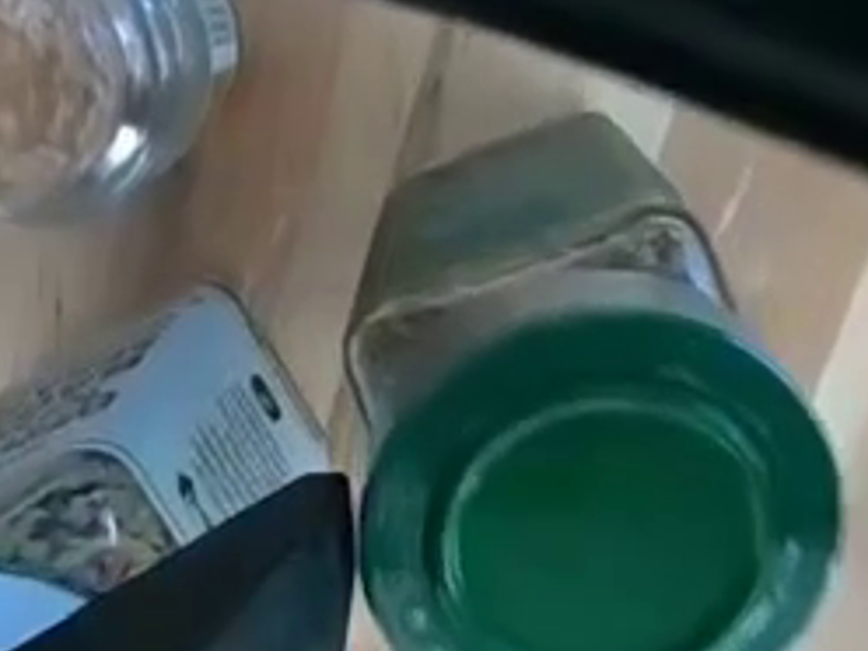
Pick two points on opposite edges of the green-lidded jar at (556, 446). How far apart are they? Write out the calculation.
Actual size ≈ 4.2 cm
Edges: (361, 544), (762, 344)
Apparent size = √((762 - 361)² + (544 - 344)²) = 448 px
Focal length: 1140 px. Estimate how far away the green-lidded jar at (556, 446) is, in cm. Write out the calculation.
Depth = focal length × actual size / apparent size = 1140 × 4.2 / 448 = 10.7 cm
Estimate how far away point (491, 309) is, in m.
0.113
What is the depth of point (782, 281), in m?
0.212
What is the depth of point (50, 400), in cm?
16.0
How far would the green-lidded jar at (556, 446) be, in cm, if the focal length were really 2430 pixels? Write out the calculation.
Depth = focal length × actual size / apparent size = 2430 × 4.2 / 448 = 22.8 cm
